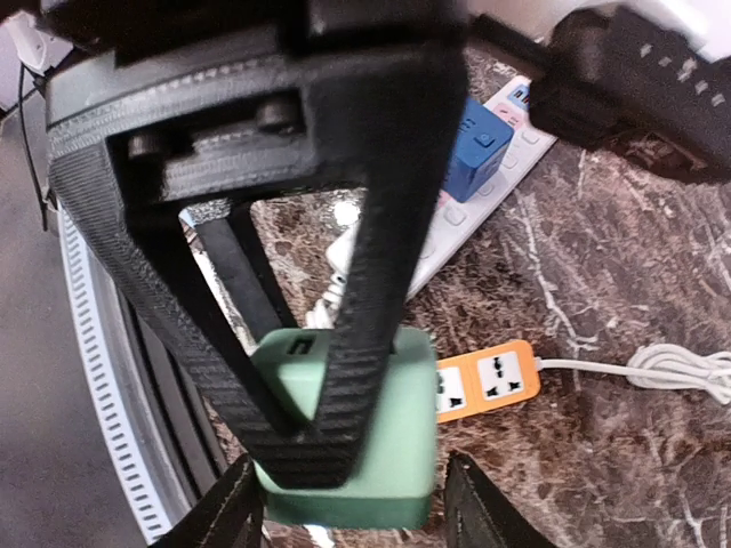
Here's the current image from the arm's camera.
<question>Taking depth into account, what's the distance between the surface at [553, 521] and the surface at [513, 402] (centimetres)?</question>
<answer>approximately 13.3 centimetres</answer>
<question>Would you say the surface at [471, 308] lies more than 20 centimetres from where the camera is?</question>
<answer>yes</answer>
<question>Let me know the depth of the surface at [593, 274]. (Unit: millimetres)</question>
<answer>approximately 335 millimetres</answer>
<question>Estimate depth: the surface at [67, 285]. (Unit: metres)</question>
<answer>approximately 0.374 metres</answer>
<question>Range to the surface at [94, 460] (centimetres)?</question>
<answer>approximately 31.6 centimetres</answer>
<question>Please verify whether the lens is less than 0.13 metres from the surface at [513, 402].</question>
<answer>no</answer>
